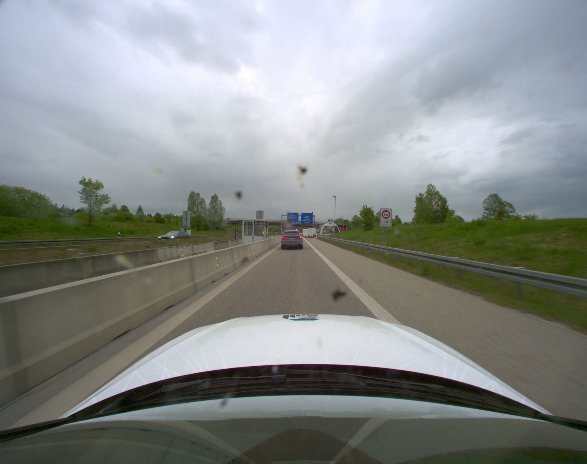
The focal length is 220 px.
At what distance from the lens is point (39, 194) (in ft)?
112

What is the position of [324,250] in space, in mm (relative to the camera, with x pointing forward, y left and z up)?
(18206, -2223, -1626)

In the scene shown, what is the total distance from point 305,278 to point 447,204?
40514 millimetres

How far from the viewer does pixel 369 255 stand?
45.0 feet

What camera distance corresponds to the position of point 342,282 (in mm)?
6535

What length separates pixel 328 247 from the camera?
74.1 feet

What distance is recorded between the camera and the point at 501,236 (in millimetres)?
12306

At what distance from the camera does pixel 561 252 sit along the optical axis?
8.16 meters

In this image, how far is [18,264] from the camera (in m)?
5.25

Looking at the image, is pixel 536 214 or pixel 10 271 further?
pixel 536 214

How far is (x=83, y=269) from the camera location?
6.67m

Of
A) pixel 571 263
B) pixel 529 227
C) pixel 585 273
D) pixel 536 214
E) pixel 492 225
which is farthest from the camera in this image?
pixel 536 214

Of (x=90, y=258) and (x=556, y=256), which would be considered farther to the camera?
(x=556, y=256)

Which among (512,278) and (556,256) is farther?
(556,256)

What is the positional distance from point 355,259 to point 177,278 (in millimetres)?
9079

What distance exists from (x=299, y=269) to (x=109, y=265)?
6.74m

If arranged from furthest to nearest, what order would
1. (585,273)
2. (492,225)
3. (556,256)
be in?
(492,225), (556,256), (585,273)

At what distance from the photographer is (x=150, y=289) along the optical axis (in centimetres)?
407

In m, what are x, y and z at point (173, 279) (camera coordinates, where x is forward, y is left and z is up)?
(4.77, 2.70, -1.05)

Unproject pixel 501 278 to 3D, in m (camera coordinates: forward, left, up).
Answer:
(5.07, -4.71, -1.08)

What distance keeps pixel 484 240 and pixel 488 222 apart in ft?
13.6

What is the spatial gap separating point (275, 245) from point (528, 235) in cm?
2018

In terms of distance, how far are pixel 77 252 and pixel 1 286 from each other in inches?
108
